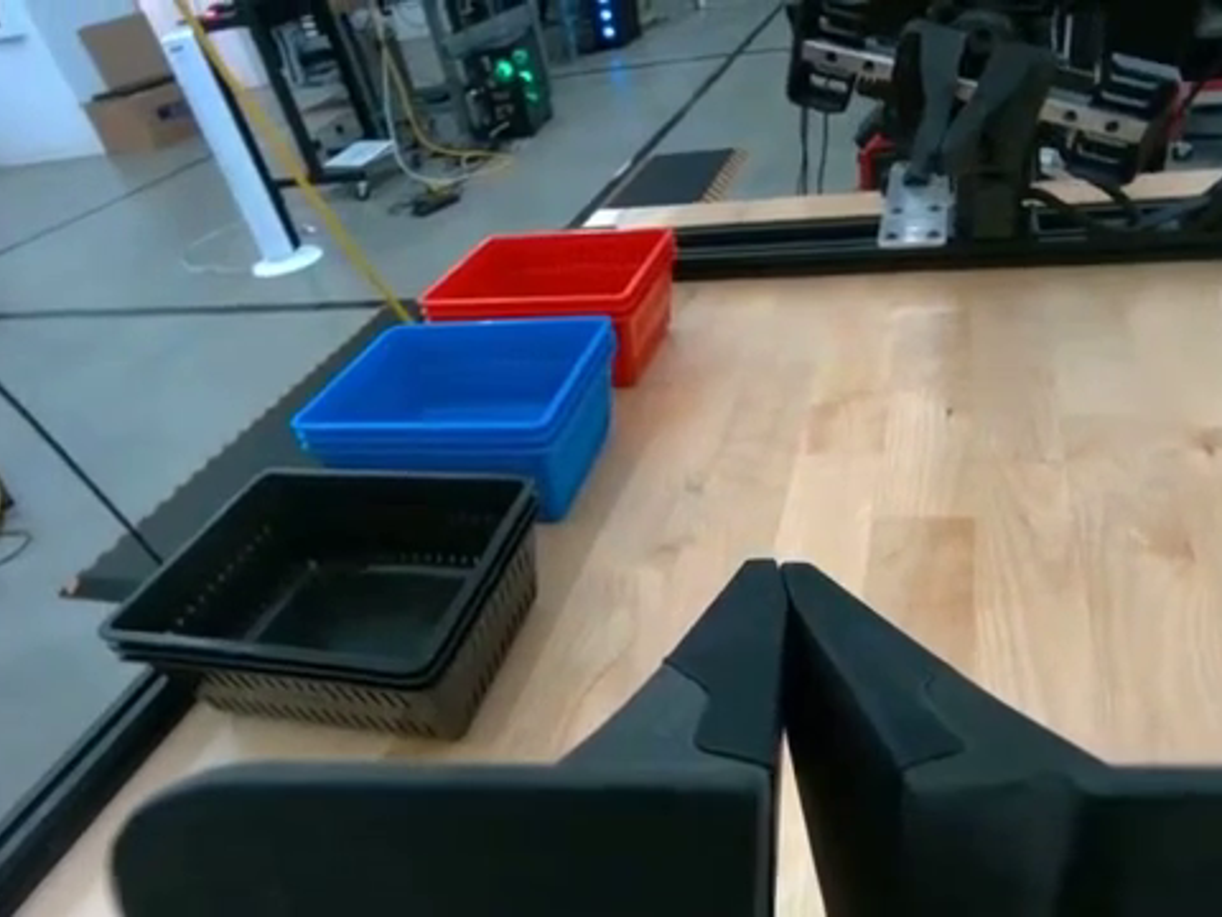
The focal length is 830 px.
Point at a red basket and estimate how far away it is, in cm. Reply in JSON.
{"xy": [548, 276], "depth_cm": 62.9}
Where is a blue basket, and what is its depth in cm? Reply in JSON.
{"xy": [535, 441], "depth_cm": 40.6}
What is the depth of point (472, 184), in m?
4.127
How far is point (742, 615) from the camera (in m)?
0.088
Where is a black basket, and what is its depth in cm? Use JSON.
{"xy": [332, 612], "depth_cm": 40.5}
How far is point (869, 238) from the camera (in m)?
0.646
